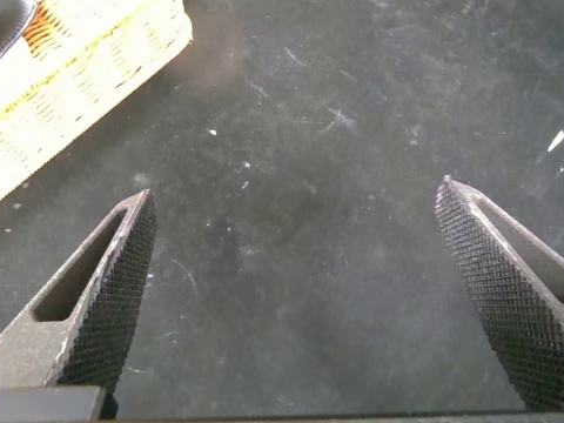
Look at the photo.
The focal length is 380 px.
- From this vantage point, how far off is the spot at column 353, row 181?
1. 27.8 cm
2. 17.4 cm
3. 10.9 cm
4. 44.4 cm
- 1
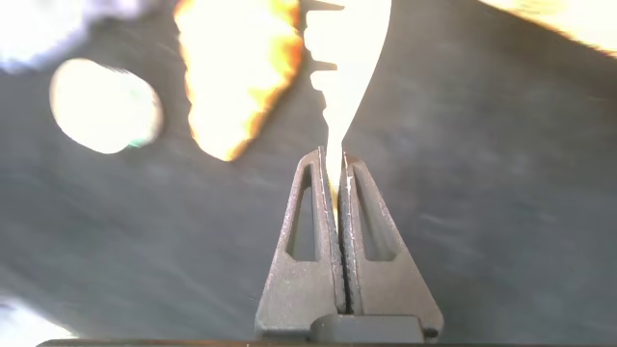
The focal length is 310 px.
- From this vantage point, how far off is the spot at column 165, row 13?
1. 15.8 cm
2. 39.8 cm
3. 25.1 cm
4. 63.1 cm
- 3
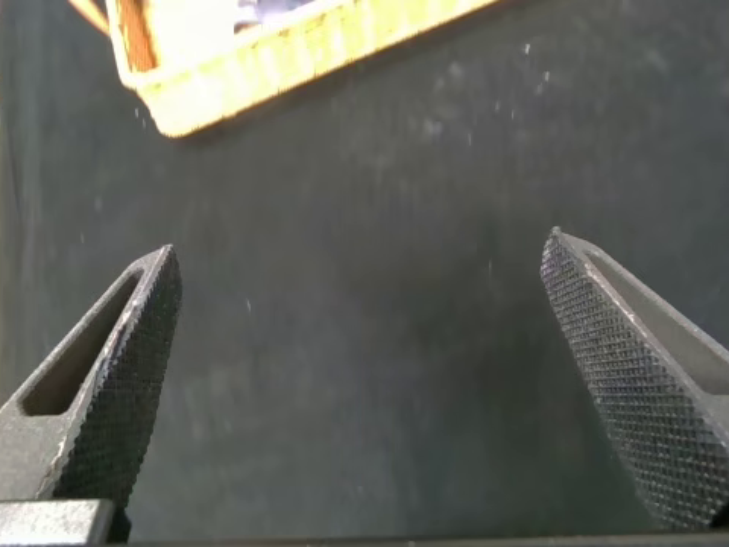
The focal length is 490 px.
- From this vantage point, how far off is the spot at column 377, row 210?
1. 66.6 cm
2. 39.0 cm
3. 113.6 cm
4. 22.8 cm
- 2
